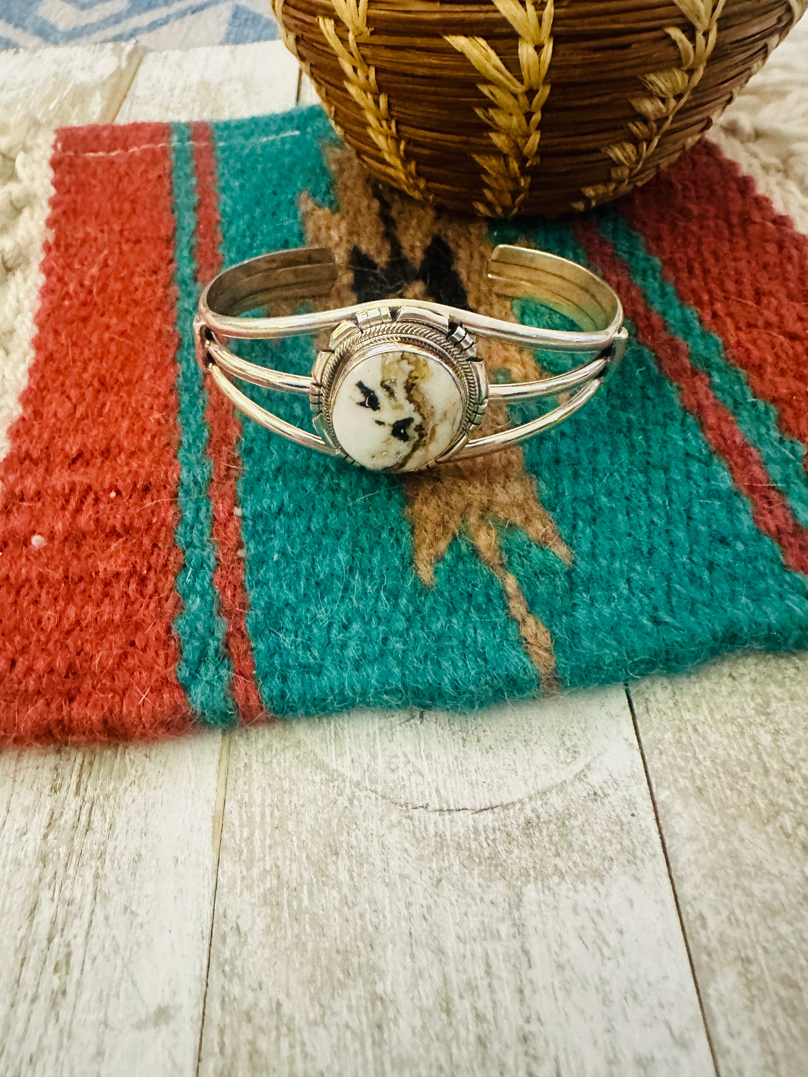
The oval gemstone lies at roughly 0.14 m from the camera.
In the real scene, the silver bezel setting at (403, 339) and point (108, 441) are separated by 0.05 m, point to point.
The silver cuff bracelet is at a depth of 0.13 m.
The silver bezel setting sits 0.13 m from the camera.
In camera coordinates, point (108, 441) has a depth of 0.16 m.
Depth comparison of point (53, 444) and point (67, 649): the farther is point (53, 444).
The scene depth at point (233, 438) is 0.16 m.
